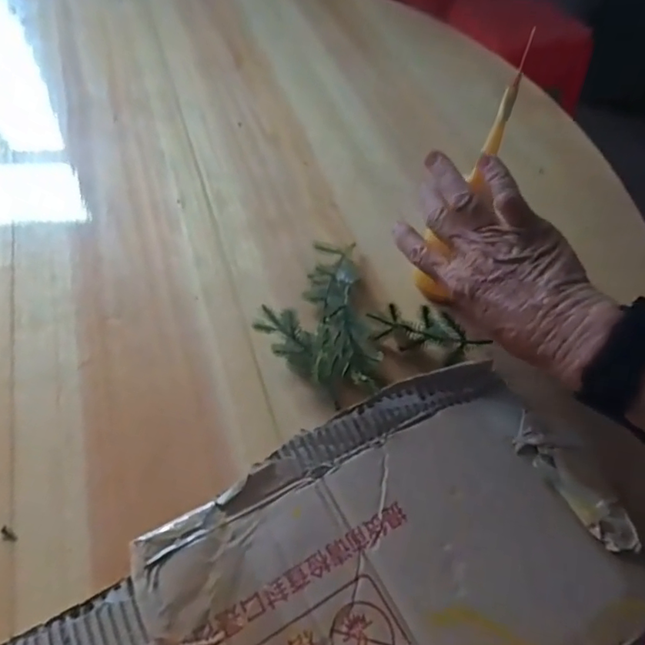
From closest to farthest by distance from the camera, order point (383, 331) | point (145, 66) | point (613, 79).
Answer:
point (383, 331)
point (145, 66)
point (613, 79)

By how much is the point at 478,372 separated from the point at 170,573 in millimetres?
247

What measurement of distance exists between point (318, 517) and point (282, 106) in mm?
464

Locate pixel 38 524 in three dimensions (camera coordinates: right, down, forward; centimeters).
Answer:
(-17.4, 12.4, 32.6)

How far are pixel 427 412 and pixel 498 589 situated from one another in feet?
0.380

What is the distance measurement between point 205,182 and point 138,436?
270 mm

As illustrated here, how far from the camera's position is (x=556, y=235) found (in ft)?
1.102

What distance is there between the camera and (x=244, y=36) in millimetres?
695

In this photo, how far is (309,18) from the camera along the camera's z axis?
2.386ft

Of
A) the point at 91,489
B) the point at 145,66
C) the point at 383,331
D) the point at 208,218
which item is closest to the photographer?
the point at 91,489

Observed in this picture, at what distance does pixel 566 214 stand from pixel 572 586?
13.84 inches

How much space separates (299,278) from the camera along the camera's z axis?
1.489 ft

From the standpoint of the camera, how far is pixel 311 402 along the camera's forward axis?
38.7 cm

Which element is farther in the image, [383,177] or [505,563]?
[383,177]

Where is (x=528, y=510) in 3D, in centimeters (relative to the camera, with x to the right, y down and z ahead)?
(13.1, 12.0, 33.8)

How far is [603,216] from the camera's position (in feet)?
1.723

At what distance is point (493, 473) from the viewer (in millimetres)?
352

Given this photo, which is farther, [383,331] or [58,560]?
[383,331]

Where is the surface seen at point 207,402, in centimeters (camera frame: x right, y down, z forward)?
(-8.3, 5.8, 38.1)

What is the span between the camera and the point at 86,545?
318 millimetres

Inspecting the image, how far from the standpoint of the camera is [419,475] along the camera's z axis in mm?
348

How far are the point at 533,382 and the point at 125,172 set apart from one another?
0.418 meters

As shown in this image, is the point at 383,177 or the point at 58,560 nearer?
the point at 58,560
